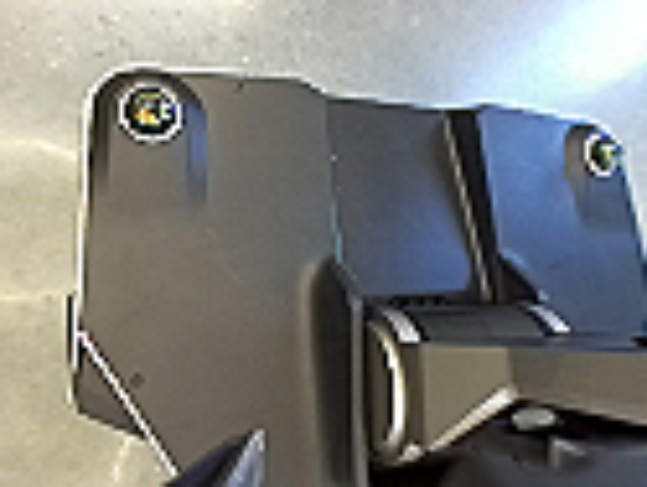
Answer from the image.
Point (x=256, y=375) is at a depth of 40.5 centimeters.
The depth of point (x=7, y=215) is 65.8 centimeters.
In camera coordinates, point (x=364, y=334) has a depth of 39.6 centimeters.
